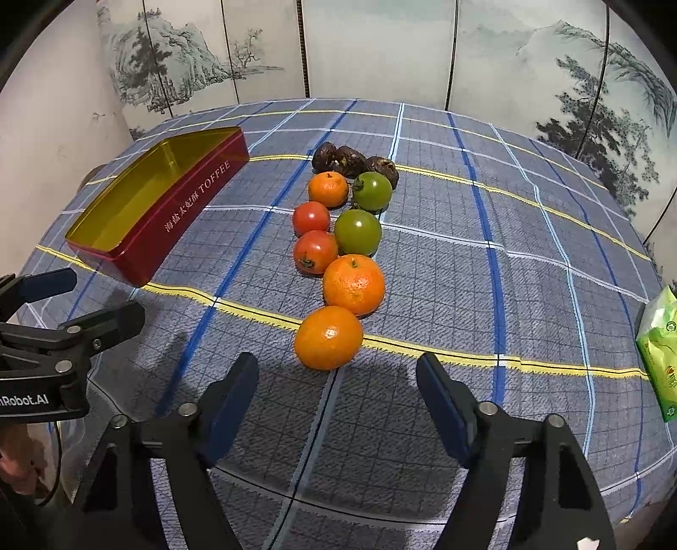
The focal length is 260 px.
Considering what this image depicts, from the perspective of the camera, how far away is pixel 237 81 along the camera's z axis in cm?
87.6

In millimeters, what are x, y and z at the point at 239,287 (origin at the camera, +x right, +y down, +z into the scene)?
(-74, 1, 190)

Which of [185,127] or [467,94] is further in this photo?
[467,94]

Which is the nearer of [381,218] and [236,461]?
[236,461]

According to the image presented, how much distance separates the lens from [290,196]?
0.254 meters

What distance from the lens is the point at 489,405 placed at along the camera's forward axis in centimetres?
7.0

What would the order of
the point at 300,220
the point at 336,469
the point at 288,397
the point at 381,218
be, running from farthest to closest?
the point at 381,218 > the point at 300,220 > the point at 288,397 > the point at 336,469

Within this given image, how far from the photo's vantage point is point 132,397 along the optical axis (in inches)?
5.35

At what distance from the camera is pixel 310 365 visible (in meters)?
0.139

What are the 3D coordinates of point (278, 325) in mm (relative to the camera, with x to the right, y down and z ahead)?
(-39, 26, 172)

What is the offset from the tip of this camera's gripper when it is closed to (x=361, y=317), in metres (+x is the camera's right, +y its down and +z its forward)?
(0.016, -0.016, 0.043)

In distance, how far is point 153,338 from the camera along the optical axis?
16.5 cm

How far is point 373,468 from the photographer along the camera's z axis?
0.117 meters

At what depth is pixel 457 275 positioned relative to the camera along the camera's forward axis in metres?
0.189

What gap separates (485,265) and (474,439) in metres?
0.170

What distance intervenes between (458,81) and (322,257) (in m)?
0.858

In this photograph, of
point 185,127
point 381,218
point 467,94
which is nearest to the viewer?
point 381,218

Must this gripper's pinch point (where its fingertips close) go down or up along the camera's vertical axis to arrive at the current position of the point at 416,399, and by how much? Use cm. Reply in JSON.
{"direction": "down", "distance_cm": 3.0}

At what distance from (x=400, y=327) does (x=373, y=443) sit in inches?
3.00

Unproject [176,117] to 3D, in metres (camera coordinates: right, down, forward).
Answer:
(-0.512, -0.543, 0.583)

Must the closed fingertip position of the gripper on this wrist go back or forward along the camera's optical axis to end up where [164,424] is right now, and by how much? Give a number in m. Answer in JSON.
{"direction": "back", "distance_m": 0.068}

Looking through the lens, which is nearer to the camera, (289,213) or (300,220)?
(300,220)

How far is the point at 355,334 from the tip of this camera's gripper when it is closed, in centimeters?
1.7

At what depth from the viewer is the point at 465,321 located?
16.6 centimetres

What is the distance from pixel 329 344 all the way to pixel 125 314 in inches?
4.24

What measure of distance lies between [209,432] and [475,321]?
0.173m

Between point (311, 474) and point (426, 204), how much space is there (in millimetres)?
247
